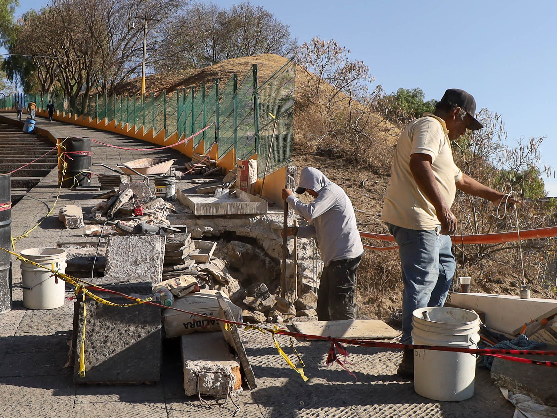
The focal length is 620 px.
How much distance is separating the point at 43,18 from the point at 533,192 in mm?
39610

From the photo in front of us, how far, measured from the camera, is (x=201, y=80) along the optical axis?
4575 cm

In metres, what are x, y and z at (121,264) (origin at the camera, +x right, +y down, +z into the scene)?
(-1.49, 0.52, 5.90)

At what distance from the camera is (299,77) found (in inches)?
1029

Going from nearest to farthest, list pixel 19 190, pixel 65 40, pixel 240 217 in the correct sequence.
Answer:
pixel 240 217
pixel 19 190
pixel 65 40

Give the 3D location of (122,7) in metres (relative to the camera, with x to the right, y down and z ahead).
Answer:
(-10.85, -14.03, 41.86)

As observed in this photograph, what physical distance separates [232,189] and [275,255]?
1.87 meters

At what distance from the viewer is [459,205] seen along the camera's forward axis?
12.8 metres

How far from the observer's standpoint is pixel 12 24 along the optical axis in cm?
5105

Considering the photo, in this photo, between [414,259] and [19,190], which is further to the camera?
[19,190]

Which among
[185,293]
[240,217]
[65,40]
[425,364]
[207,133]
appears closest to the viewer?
[425,364]

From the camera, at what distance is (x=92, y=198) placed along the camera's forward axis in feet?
36.0

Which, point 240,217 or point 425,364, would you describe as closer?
point 425,364

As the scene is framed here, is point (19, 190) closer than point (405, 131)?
No

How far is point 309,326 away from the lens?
4536 mm

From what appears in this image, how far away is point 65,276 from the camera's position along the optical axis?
4.50 meters

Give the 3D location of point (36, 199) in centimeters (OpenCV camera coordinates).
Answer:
(-430, -16, 1083)

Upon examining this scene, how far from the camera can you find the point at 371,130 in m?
18.7

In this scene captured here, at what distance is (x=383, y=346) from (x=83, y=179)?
9903 mm

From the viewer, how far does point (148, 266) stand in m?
5.98

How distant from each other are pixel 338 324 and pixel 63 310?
231 cm

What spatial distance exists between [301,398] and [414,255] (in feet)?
3.62

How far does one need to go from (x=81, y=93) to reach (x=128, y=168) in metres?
40.8
